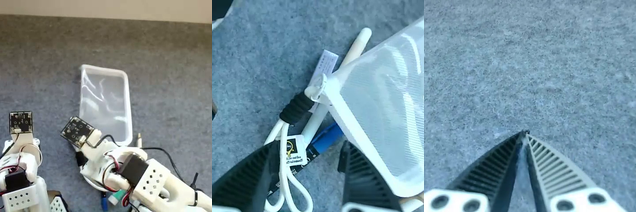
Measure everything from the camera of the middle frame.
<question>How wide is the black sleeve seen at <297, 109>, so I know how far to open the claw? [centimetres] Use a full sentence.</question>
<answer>The black sleeve seen at <297, 109> is roughly 1.7 centimetres across.</answer>
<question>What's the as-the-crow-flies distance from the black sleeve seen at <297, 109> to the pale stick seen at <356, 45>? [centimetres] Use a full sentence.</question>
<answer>From the black sleeve seen at <297, 109> to the pale stick seen at <356, 45> it is 9.1 centimetres.</answer>
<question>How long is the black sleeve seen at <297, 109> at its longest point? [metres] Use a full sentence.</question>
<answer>The estimate for the length of the black sleeve seen at <297, 109> is 0.030 metres.</answer>
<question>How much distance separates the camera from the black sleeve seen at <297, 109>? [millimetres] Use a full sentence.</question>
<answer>Seen from the camera, the black sleeve seen at <297, 109> lies at a depth of 176 millimetres.</answer>
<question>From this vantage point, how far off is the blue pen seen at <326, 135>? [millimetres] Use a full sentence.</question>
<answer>The blue pen seen at <326, 135> appears at a camera distance of 195 millimetres.</answer>
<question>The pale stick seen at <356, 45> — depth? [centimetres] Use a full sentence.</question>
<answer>From the lens, the pale stick seen at <356, 45> is about 20.1 centimetres away.</answer>
